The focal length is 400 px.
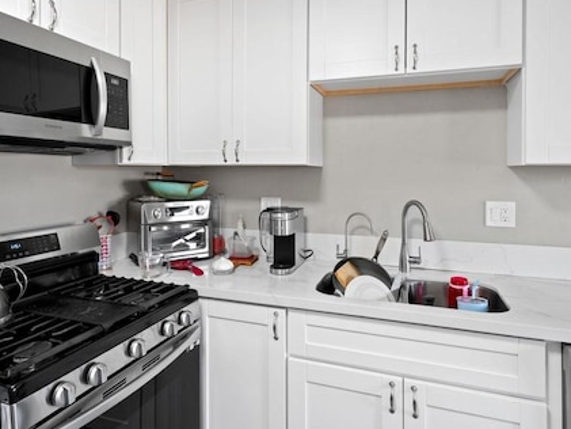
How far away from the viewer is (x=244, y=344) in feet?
5.55

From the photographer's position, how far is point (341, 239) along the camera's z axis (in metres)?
2.14

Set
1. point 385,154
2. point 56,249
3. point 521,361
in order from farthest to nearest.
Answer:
point 385,154, point 56,249, point 521,361

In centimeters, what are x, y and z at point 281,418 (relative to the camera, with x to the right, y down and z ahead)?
(-1, 81, 166)

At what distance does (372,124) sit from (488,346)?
3.86 ft

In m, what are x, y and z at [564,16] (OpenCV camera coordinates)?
(1.08, -0.76, 1.46)

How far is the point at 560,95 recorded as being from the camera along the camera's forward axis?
4.91ft

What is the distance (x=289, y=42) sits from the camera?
1.86m

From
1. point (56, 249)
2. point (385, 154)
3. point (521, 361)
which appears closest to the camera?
point (521, 361)

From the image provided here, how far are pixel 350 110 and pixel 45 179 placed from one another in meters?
1.52

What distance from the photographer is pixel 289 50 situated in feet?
6.12

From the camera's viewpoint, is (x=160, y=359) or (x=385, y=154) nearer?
(x=160, y=359)

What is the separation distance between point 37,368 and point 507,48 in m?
1.91

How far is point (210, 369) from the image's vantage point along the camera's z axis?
5.78 ft

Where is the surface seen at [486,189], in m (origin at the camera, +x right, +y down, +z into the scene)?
(0.96, -0.12, 1.88)

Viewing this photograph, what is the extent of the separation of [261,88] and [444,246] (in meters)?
1.19

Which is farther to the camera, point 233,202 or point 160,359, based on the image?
point 233,202

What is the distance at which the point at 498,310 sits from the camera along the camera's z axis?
160 cm

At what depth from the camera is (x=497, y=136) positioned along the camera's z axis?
6.05 feet

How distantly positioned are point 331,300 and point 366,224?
0.67 meters

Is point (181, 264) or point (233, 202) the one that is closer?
point (181, 264)

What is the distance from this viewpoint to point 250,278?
1.84 meters

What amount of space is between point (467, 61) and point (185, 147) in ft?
4.68
